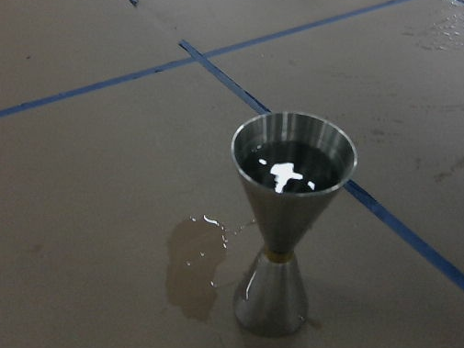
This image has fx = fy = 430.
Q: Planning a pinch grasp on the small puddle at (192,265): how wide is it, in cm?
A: Approximately 2.9 cm.
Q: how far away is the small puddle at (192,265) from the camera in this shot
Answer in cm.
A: 25.6 cm, roughly.
